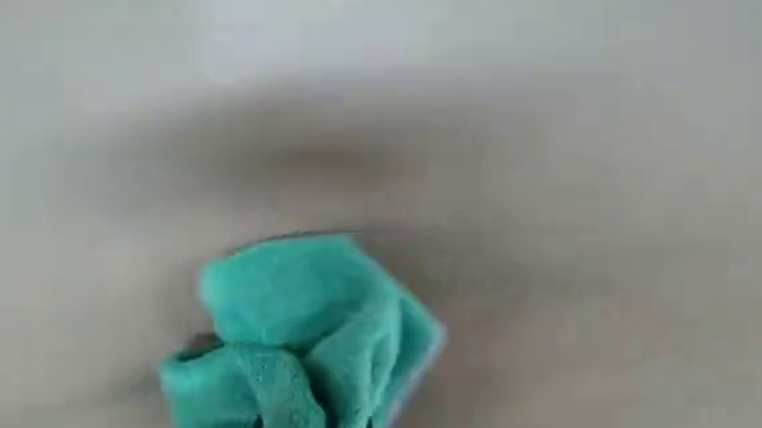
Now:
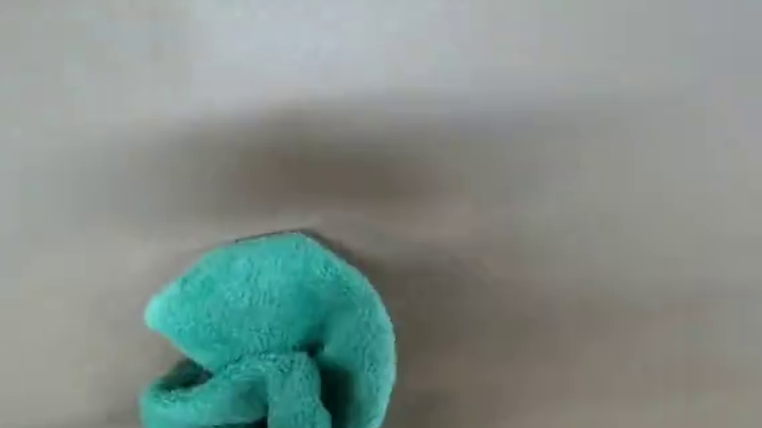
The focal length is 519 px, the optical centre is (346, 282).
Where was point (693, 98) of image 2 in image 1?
[703, 28]
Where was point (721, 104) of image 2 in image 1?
[731, 33]
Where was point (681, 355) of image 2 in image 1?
[697, 285]
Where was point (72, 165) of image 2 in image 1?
[100, 131]
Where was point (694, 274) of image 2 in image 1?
[708, 205]
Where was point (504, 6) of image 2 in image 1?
out of view
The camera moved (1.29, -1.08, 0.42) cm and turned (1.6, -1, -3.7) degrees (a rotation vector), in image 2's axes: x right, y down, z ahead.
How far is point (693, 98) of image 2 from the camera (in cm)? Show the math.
Same point in image 1: (703, 28)
Lens distortion: small
Without the rotation = (703, 28) rotated by (-1.6, 1, 3.7) degrees = (727, 66)
Shift in x = 727 - 693 = 34 px
Pixels from centre = 727 - 346 = 381 px
Depth = (focal length · move right - pixels from centre · move ahead) / shift = (519 · 1.29 - 381 · 0.42) / 34 = (669.51 - 160.02) / 34 = 509.49 / 34 = 15.0 cm
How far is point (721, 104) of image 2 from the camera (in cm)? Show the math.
Same point in image 1: (731, 33)
Lens distortion: small
Without the rotation = (731, 33) rotated by (-1.6, 1, 3.7) degrees = (755, 73)
Shift in x = 755 - 721 = 34 px
Pixels from centre = 755 - 346 = 409 px
Depth = (focal length · move right - pixels from centre · move ahead) / shift = (519 · 1.29 - 409 · 0.42) / 34 = (669.51 - 171.78) / 34 = 497.73 / 34 = 14.6 cm
